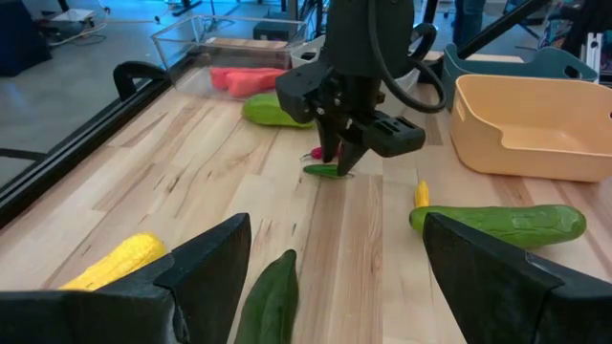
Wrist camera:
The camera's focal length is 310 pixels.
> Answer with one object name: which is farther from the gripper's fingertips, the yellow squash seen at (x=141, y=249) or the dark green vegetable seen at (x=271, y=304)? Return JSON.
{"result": "yellow squash"}
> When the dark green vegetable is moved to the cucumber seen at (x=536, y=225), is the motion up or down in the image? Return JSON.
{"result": "up"}
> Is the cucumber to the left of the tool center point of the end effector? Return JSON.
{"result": false}
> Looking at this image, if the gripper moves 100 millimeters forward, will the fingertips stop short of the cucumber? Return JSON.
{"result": true}
